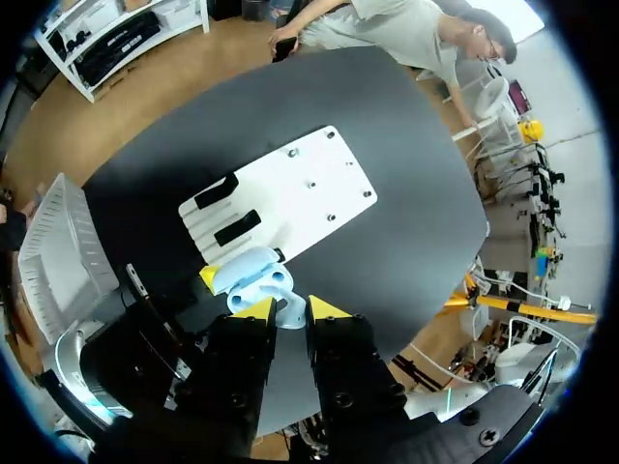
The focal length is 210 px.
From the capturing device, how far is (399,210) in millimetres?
363

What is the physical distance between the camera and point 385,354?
34.4 centimetres

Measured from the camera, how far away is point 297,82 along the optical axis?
338 mm

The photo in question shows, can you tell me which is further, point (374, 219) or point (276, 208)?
point (374, 219)

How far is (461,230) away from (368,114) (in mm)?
377

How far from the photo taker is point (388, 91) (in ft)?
1.272

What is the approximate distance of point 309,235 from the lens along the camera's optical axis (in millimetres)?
316

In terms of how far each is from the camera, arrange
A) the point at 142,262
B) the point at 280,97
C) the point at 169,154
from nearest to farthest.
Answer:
the point at 142,262
the point at 169,154
the point at 280,97

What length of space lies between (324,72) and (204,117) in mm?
272

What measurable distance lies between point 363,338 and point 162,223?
32.1 cm

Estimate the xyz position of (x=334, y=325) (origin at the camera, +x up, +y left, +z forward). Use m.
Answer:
(-0.044, -0.016, 0.083)

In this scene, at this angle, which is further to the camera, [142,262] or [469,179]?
[469,179]

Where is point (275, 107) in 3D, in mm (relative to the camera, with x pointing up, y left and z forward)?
(213, 42, 325)

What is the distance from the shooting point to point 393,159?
14.51 inches

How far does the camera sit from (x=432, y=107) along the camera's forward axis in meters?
0.426

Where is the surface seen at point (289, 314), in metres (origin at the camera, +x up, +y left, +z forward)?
(-0.049, 0.005, 0.105)

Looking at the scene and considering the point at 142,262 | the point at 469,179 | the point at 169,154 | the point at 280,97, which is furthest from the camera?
the point at 469,179

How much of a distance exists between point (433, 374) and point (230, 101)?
6.949 feet

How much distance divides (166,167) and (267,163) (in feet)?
0.567

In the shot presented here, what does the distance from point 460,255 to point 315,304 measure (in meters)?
0.517

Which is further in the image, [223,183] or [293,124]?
[293,124]

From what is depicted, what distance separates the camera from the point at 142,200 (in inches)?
10.57

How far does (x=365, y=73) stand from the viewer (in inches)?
14.86
